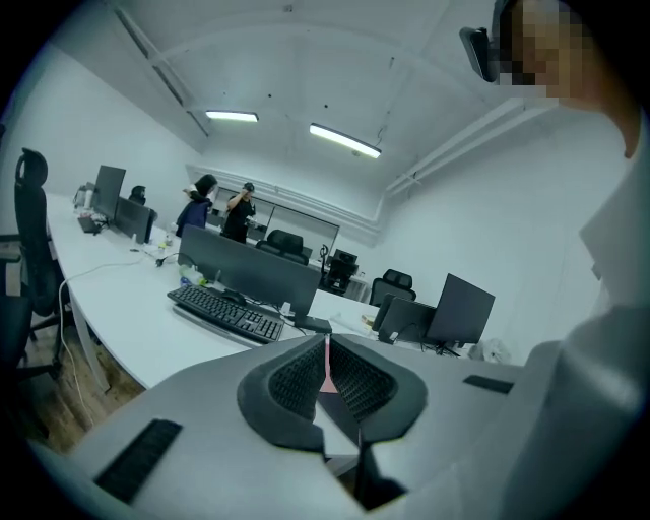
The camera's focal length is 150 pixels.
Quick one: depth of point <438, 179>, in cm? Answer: 203.7cm.
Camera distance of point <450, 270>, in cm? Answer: Roughly 147.7cm from the viewpoint.
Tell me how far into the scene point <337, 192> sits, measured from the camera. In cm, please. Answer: It's roughly 338.5cm from the lens.
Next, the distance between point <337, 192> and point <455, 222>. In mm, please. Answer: Around 2522mm, point to point.
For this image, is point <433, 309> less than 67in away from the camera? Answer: Yes.
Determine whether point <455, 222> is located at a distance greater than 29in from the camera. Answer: Yes.
